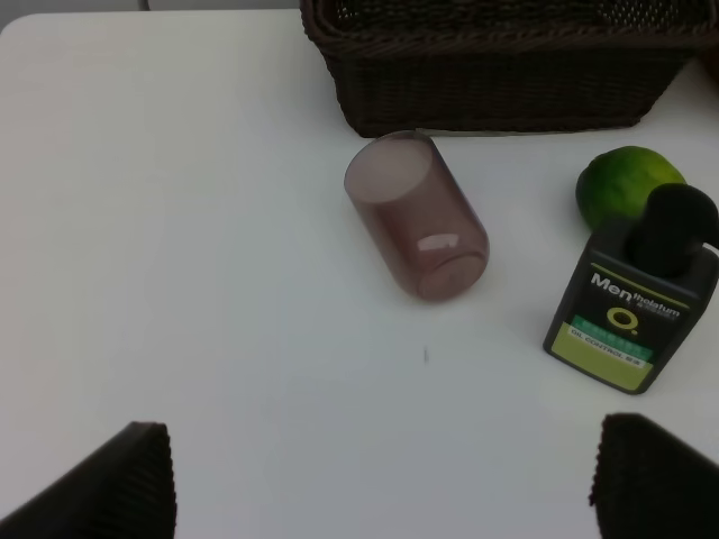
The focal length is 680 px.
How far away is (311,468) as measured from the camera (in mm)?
377

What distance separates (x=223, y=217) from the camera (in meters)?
0.48

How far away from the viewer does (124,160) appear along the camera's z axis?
51.3 centimetres

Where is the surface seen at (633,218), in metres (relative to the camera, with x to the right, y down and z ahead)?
(0.137, -0.029, 0.352)

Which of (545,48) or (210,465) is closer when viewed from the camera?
(210,465)

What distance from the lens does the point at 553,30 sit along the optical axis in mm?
449

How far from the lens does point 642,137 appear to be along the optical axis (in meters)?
0.54

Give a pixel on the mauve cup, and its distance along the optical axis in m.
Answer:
(417,219), 0.408 m

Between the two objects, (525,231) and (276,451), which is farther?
(525,231)

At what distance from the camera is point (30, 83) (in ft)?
1.84

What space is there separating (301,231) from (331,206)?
0.105ft

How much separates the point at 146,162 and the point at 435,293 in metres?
0.24

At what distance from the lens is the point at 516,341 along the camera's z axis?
1.400 ft

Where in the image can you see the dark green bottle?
(634, 298)

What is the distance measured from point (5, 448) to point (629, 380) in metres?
0.35

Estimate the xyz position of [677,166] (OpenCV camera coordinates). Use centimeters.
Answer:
(23.5, -8.1, 51.7)

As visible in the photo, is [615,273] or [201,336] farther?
[201,336]

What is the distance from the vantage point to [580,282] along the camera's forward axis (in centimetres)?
35.3

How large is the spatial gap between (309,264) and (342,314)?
1.82 inches
